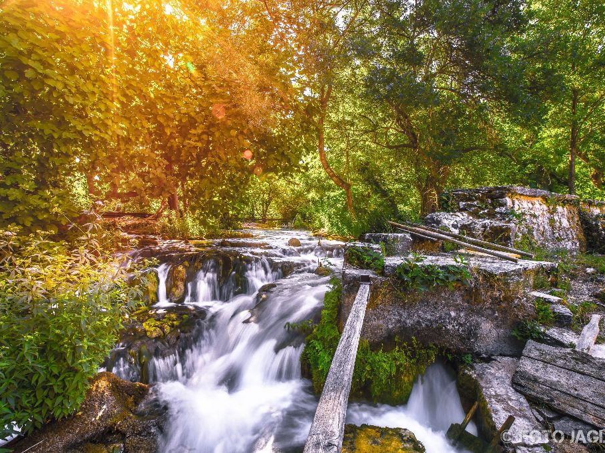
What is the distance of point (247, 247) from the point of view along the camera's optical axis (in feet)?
38.8

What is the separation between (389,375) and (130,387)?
414 cm

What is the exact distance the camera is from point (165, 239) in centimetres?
1240

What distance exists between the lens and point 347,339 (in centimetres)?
276

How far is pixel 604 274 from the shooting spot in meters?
7.16

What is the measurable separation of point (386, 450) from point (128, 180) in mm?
5498

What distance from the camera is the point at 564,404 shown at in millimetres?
3408

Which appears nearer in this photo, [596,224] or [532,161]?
[596,224]

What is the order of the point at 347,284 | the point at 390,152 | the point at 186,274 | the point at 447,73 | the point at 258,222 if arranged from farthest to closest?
the point at 258,222 → the point at 390,152 → the point at 447,73 → the point at 186,274 → the point at 347,284

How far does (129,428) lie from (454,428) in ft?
14.5

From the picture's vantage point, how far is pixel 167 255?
918 centimetres

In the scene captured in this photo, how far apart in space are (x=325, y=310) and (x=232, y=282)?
13.9 feet

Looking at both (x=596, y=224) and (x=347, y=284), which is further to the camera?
(x=596, y=224)

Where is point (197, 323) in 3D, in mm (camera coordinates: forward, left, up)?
(6500, 2426, -2248)

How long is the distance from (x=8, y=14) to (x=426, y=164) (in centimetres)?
1280

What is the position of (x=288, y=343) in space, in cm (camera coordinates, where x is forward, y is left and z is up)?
(562, 29, -230)

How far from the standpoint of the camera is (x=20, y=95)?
371 centimetres

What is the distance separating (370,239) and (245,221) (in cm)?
2316

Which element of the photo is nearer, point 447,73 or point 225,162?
point 225,162

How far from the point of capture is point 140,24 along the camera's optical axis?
4.34 metres

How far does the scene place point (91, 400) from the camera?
378 cm

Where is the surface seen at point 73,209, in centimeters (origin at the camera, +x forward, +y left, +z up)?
(434, 358, 26)

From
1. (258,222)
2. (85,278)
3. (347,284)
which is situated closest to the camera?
(85,278)
